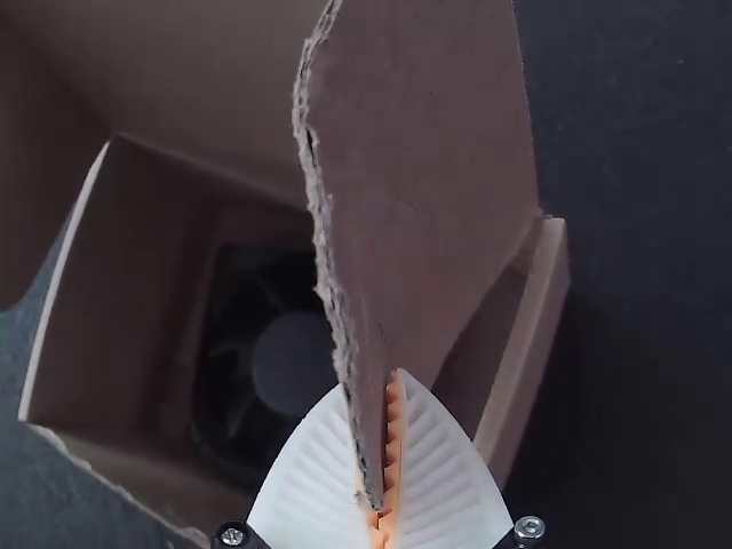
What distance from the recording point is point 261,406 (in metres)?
0.247

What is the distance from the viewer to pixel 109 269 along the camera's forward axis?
24.1 cm

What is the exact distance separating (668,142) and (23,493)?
405 mm

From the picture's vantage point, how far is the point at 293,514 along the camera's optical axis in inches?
4.19

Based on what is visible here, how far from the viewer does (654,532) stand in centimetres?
20.9

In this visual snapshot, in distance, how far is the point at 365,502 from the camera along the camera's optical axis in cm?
10.9

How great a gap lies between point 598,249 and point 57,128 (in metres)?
0.216

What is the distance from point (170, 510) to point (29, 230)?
113 millimetres

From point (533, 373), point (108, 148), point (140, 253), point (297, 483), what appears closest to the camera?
point (297, 483)

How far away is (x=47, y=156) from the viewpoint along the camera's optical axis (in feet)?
0.640

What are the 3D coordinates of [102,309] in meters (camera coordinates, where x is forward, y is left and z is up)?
(0.242, 0.114, -0.009)

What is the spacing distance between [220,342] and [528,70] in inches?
7.22

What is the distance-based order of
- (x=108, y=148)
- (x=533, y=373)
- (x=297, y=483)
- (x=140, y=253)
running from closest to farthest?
(x=297, y=483) < (x=533, y=373) < (x=108, y=148) < (x=140, y=253)

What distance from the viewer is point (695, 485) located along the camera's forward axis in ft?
0.682

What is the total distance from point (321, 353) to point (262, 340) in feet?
0.086

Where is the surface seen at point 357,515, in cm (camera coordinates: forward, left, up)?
(10.7, 0.3, -4.1)

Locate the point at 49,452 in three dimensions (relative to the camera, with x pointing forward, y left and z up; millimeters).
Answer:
(313, 191, -97)

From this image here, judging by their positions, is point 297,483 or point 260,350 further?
point 260,350

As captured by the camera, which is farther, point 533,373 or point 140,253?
point 140,253

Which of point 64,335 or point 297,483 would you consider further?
point 64,335

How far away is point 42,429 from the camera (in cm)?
21.1

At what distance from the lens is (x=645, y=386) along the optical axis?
22.4cm

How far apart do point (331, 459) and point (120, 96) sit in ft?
0.489
